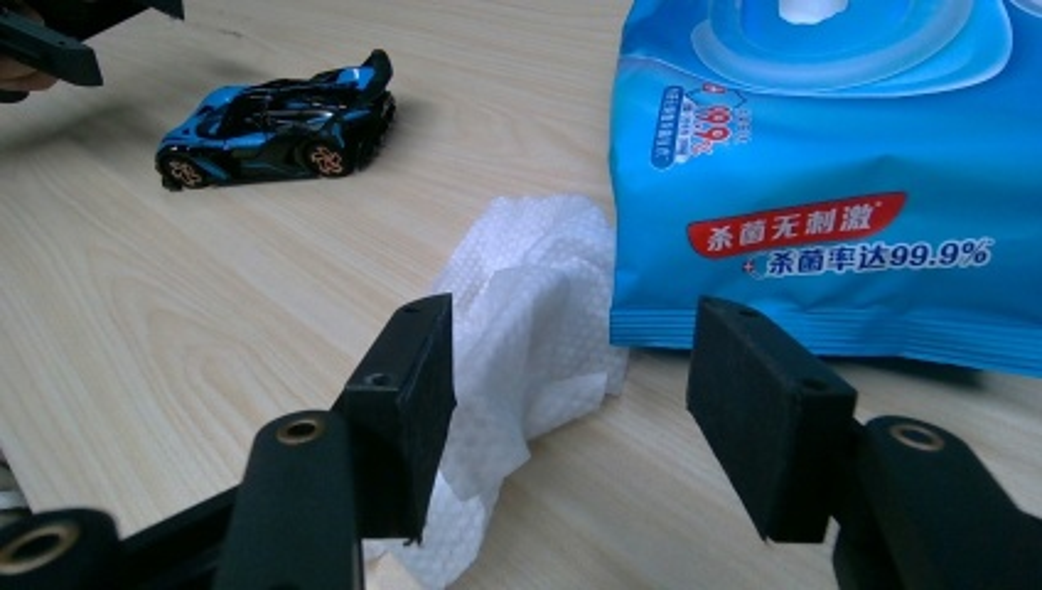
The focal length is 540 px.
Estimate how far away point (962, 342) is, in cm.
13.7
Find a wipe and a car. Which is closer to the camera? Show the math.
Wipe: pixel (836, 212), depth ≈ 13.6 cm
Car: pixel (281, 129), depth ≈ 27.0 cm
Compare the depths: 13.6 < 27.0
Closer to the camera: wipe
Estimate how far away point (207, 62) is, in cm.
42.3
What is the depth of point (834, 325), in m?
0.147
